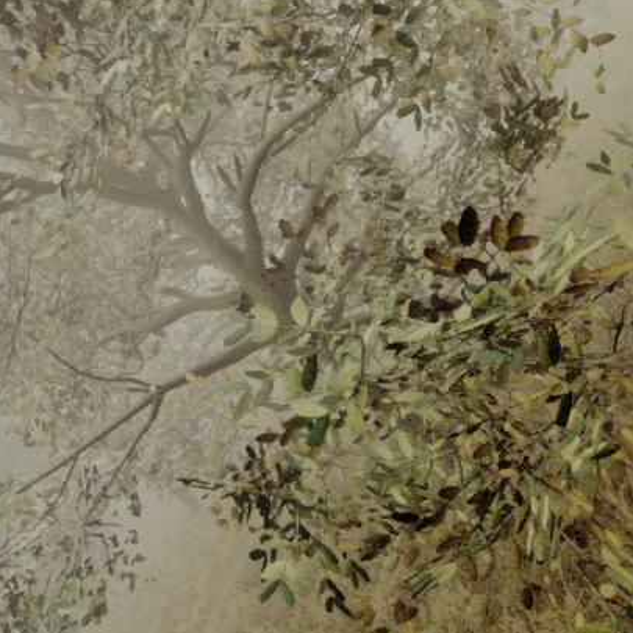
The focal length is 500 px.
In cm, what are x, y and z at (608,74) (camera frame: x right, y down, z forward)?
(747, -624, 1206)

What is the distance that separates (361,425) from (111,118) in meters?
2.89

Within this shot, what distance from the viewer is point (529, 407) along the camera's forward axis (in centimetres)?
308

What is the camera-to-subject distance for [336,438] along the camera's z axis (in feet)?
10.9

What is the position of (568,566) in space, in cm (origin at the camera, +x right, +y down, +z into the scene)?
(207, 199, 449)

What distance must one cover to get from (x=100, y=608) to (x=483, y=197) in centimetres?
589

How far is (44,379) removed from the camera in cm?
412

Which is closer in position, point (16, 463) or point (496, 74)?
point (496, 74)

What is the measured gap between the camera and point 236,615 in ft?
28.0

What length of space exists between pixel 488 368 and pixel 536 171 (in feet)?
34.1

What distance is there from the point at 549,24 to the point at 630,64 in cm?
615

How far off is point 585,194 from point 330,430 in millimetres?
7300

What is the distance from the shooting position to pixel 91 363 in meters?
8.35

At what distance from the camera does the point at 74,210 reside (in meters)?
4.09

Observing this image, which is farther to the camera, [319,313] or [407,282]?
[319,313]

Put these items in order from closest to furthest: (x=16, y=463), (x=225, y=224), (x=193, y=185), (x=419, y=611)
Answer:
(x=419, y=611) < (x=193, y=185) < (x=225, y=224) < (x=16, y=463)

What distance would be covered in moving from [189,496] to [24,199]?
53.3 feet

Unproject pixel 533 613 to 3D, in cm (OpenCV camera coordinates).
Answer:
(142, 189, 361)

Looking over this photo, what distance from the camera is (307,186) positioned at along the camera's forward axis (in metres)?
3.82

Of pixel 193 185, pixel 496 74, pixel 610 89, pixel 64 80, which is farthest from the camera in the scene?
pixel 610 89

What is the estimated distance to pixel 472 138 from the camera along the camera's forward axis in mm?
5634

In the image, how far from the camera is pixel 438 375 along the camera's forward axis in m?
2.79
